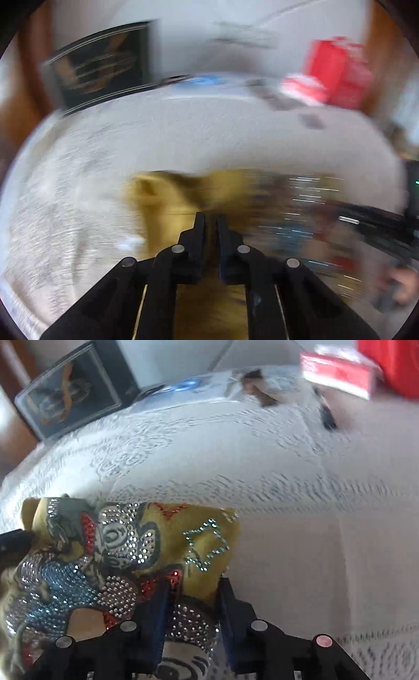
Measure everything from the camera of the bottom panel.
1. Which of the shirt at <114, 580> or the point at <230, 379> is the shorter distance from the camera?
The shirt at <114, 580> is in front.
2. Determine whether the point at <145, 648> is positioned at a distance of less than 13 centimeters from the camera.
Yep.
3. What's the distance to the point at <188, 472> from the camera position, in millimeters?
Close to 202 millimeters.
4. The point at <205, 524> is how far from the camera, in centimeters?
About 12.0 centimeters from the camera.
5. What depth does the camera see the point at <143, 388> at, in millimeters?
Looks like 480 millimeters.
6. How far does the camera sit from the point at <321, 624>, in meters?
About 0.096 meters from the camera.
